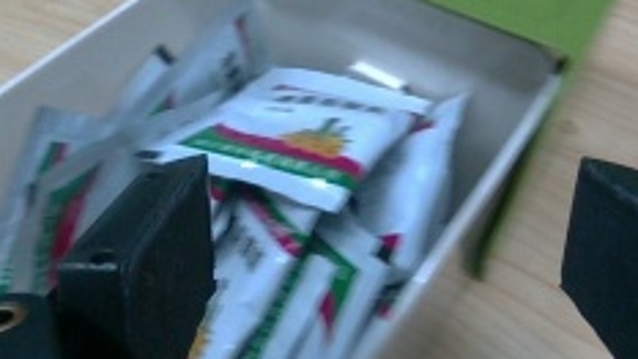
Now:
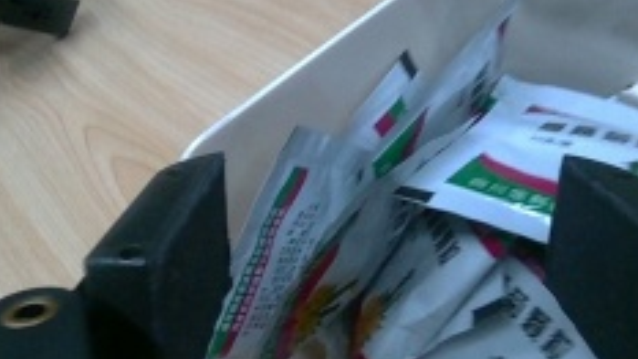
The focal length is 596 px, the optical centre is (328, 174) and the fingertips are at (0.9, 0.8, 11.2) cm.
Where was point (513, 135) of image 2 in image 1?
[252, 107]
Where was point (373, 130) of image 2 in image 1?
[135, 110]
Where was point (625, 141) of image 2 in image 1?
[334, 104]
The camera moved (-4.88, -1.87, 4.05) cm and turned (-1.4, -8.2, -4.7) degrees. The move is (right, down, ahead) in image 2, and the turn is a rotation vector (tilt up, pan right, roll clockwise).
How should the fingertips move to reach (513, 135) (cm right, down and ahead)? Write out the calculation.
Same point in image 1: (252, 107)
Lens distortion: small
With the camera's turn undone = (252, 107) rotated by (1.4, 8.2, 4.7) degrees = (344, 90)
Disparity in x = 344 − 513 = -169 px
Pixels from centre = 344 − 328 = 16 px
Depth = (focal length × move right − pixels from centre × move ahead) ÷ disparity = (596 × (-4.88) − 16 × 4.05) ÷ (-169) = (-2908.48 − 64.8) ÷ (-169) = -2973.28 ÷ (-169) = 17.6 cm
Right of the camera = (x − centre x) × depth ÷ focal length = (513 − 328) × 17.6 ÷ 596 = 5.5 cm
Down from the camera = (y − centre y) × depth ÷ focal length = (135 − 174) × 17.6 ÷ 596 = -1.2 cm
From the fingertips = (right, down, depth) − fingertips = (5.5, -1.2, 17.6) − (0.9, 0.8, 11.2) = (4.6, -2.0, 6.4) cm
Would closing now pinch that exact spot? no
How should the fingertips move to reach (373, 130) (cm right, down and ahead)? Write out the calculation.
Same point in image 1: (135, 110)
Lens distortion: small
With the camera's turn undone = (135, 110) rotated by (1.4, 8.2, 4.7) degrees = (231, 86)
Disparity in x = 231 − 373 = -142 px
Pixels from centre = 231 − 328 = -97 px
Depth = (focal length × move right − pixels from centre × move ahead) ÷ disparity = (596 × (-4.88) − (-97) × 4.05) ÷ (-142) = (-2908.48 − (-392.85)) ÷ (-142) = -2515.63 ÷ (-142) = 17.7 cm
Right of the camera = (x − centre x) × depth ÷ focal length = (373 − 328) × 17.7 ÷ 596 = 1.3 cm
Down from the camera = (y − centre y) × depth ÷ focal length = (130 − 174) × 17.7 ÷ 596 = -1.3 cm
From the fingertips = (right, down, depth) − fingertips = (1.3, -1.3, 17.7) − (0.9, 0.8, 11.2) = (0.4, -2.1, 6.5) cm
Would closing now pinch that exact spot? no
